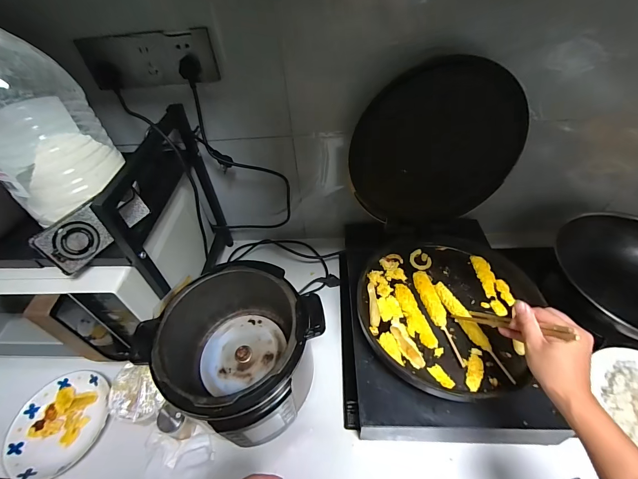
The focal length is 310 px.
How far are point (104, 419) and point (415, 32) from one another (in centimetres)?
96.8

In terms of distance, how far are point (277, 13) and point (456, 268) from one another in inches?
23.65

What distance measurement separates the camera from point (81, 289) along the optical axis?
1.590ft

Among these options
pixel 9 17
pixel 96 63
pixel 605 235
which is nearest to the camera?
pixel 9 17

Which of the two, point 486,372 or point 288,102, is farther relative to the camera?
point 288,102

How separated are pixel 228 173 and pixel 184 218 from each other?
6.05 inches

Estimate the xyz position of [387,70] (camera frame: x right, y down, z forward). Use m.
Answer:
(0.137, -0.344, 0.620)

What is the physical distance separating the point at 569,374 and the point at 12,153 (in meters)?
0.812

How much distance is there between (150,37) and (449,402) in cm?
82.2

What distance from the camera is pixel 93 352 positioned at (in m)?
0.588

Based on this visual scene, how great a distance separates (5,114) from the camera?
1.420 feet

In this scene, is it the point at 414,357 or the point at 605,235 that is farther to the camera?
the point at 605,235

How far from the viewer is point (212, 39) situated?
1.773ft

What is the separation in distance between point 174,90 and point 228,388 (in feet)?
1.914

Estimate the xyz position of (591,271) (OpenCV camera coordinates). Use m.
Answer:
(0.593, 0.069, 0.696)

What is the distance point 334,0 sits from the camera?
1.706 feet

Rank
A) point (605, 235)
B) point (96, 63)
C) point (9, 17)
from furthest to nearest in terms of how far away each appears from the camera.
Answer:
1. point (605, 235)
2. point (96, 63)
3. point (9, 17)

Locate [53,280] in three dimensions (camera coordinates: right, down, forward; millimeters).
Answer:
(-678, 105, 761)

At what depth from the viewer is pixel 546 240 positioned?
86.2 cm

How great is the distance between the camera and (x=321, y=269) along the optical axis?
0.863 metres

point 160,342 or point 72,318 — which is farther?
point 72,318

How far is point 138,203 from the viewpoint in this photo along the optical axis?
53.0 centimetres

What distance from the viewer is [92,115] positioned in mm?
478
